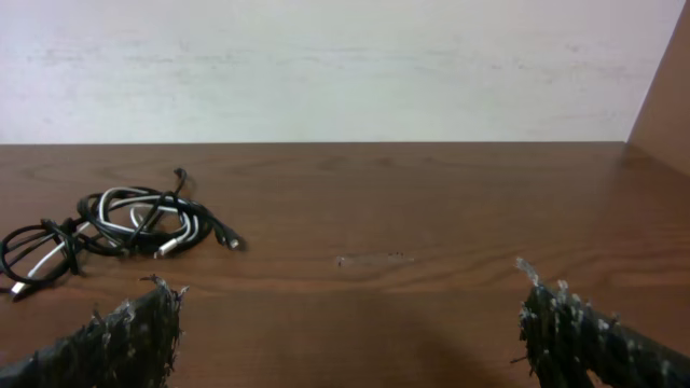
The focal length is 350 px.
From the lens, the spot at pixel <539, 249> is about 38.0 cm away.
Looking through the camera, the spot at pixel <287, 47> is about 54.3 cm away.
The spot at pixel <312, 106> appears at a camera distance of 59.2 cm.
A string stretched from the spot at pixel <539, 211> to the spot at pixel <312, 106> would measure 37.8 cm.
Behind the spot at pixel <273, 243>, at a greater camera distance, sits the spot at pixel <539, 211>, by 6.2 cm.
